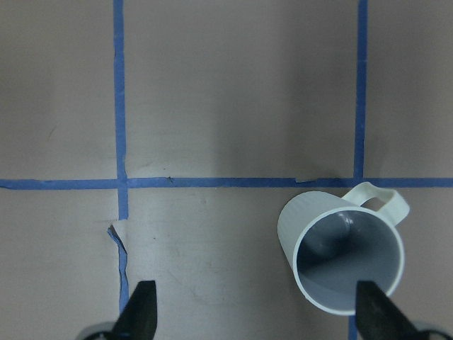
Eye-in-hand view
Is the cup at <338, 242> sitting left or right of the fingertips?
right
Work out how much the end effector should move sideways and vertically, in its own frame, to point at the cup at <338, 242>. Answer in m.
right: 0.100 metres / down: 0.036 metres
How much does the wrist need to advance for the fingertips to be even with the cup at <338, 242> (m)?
0.175 metres
